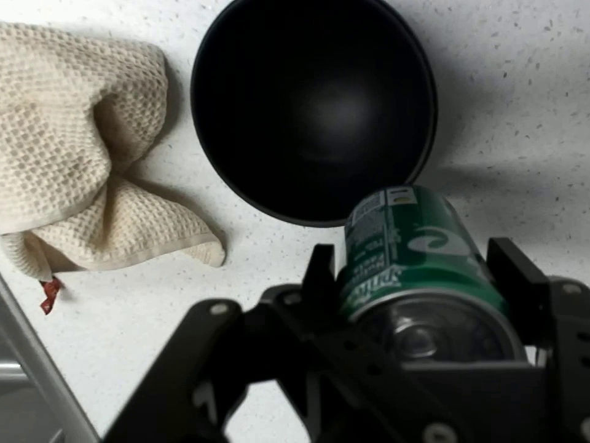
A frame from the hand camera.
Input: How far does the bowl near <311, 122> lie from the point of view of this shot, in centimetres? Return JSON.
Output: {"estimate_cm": 26.7}
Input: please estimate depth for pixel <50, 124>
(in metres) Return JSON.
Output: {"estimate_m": 0.262}
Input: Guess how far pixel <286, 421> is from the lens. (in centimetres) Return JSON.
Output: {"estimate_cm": 41.9}
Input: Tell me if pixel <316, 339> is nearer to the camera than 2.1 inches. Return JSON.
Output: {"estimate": false}
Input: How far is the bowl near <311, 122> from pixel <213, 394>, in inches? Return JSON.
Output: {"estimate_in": 7.9}
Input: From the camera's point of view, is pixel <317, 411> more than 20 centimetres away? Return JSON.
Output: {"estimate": false}
